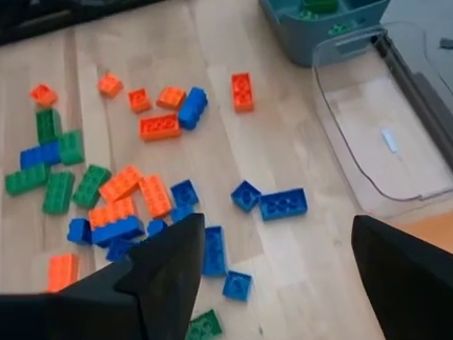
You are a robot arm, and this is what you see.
will need to grip the green block located at [61, 180], how wide is it
Round it.
Answer: roughly 4 cm
will need to grip the blue block located at [285, 203], how wide is it
Round it.
Answer: roughly 4 cm
From this vantage point, how far off is the green block located at [61, 180]? Round it.
Answer: roughly 52 cm
Give the true size of the green block located at [61, 180] along its longest axis. Round it.
Answer: roughly 6 cm
What's the span of the blue block located at [285, 203] along its longest direction? Round it.
Answer: roughly 7 cm
